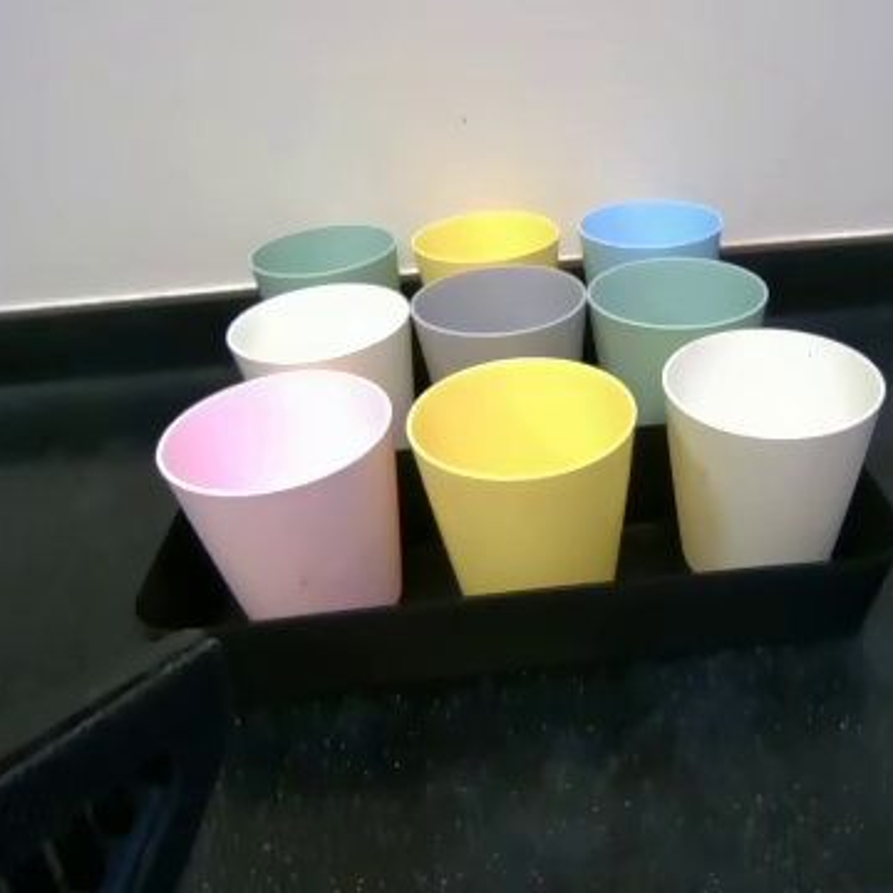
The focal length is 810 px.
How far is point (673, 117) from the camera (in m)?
0.45
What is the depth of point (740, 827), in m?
0.23
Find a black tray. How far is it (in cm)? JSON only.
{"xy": [534, 628], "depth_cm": 26.9}
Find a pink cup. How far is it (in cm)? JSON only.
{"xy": [288, 497], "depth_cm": 23.6}
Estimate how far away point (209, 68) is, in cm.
41.2
